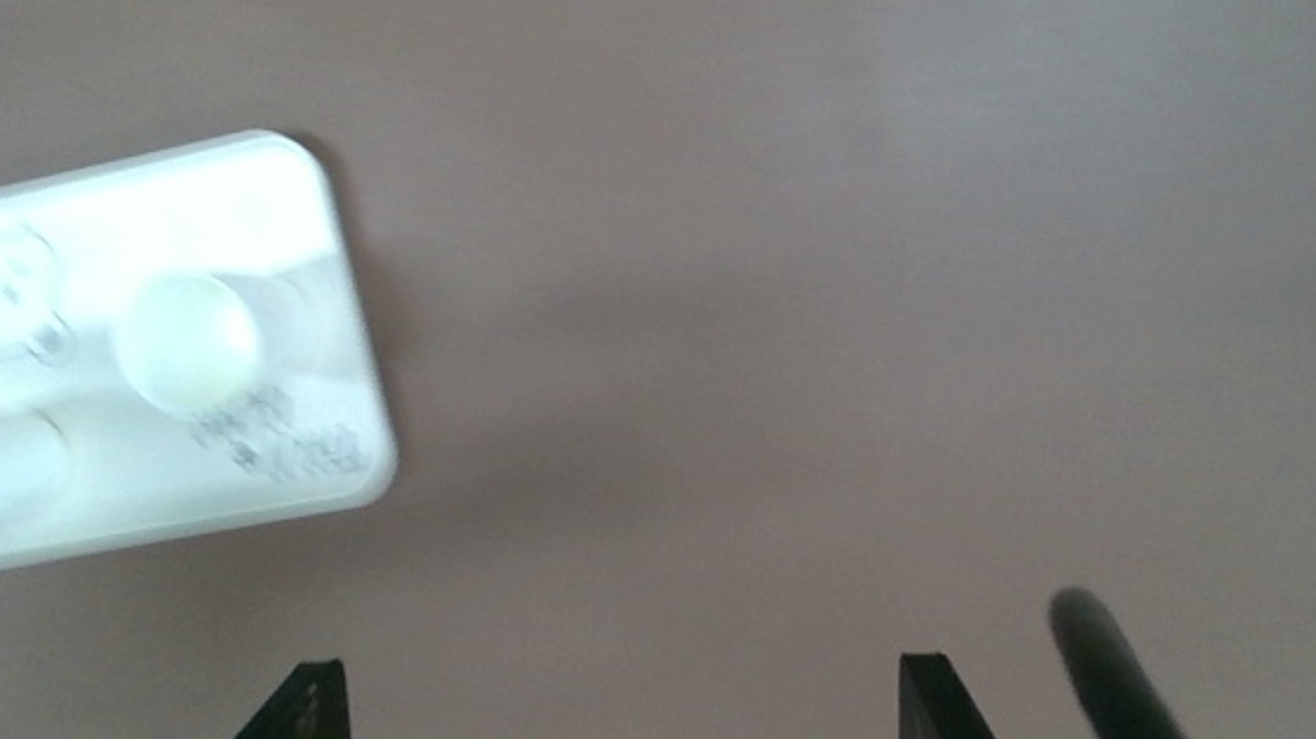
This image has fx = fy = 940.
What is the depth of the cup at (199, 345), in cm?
50.0
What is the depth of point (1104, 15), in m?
0.481
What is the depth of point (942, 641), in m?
0.542
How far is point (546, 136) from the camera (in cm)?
52.0
